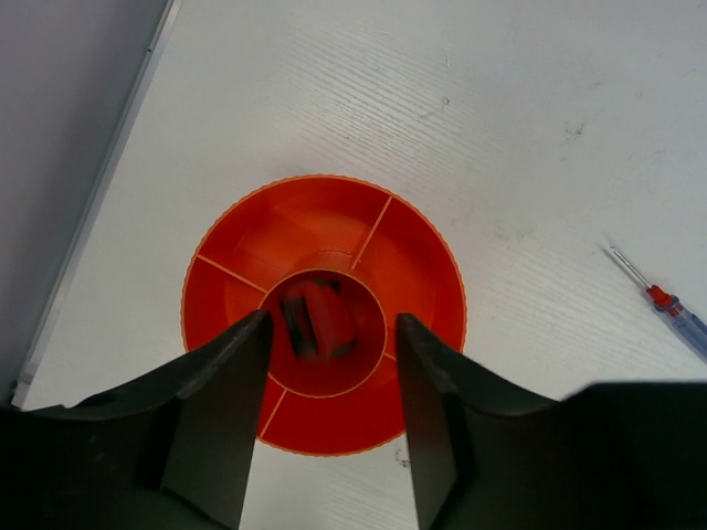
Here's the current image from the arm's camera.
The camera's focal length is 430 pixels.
Prompt: What's the distance to the spot at x=425, y=110 from the camera position? Use inches.
Response: 11.8 inches

Prompt: Please give distance of the spot at x=92, y=98 from the spot at x=370, y=459. Use inches.
Response: 13.1 inches

Prompt: depth of the spot at x=92, y=98
Use inches.
Response: 11.8 inches

Prompt: Where along the depth axis is the spot at x=130, y=120, counting from the camera? Use inches.
Response: 12.0 inches

Prompt: What's the distance from my viewpoint to the spot at x=370, y=459? Use inches.
Response: 13.0 inches

